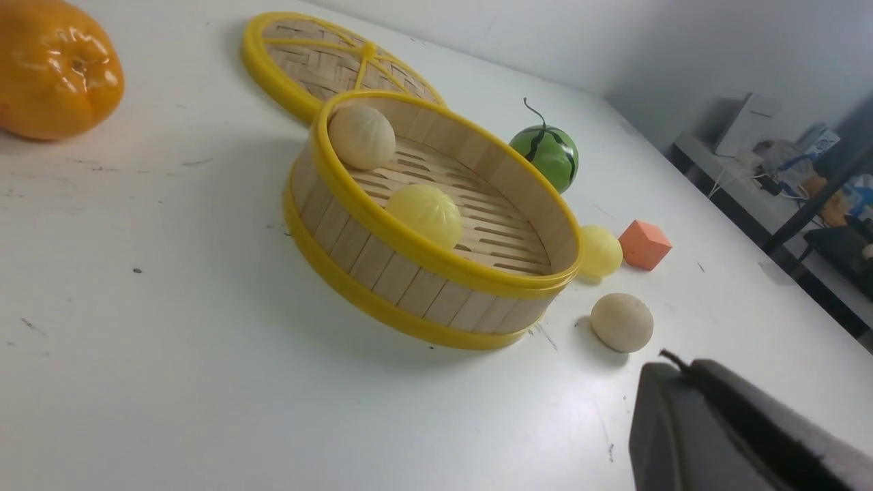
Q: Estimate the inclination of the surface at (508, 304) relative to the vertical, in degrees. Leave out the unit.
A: 1
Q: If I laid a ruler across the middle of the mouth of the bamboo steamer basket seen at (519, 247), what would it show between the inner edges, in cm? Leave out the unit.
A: 20.3
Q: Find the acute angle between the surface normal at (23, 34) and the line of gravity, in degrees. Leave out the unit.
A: 43
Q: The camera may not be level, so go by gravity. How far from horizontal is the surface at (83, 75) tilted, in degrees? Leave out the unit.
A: 48
